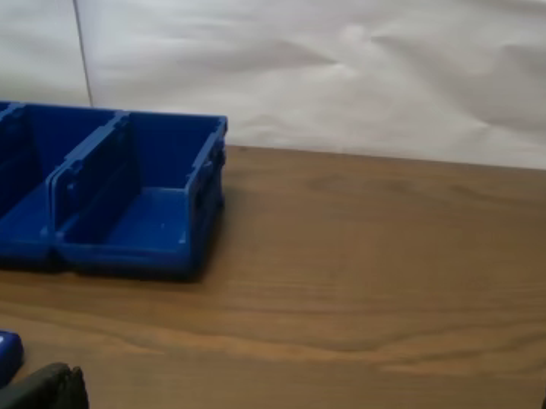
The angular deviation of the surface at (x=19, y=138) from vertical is 2 deg.
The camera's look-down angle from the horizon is 29 deg.
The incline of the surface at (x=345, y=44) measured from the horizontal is 89 deg.
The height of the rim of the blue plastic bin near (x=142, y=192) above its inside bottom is 8.0 centimetres.
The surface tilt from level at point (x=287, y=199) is 0 deg.
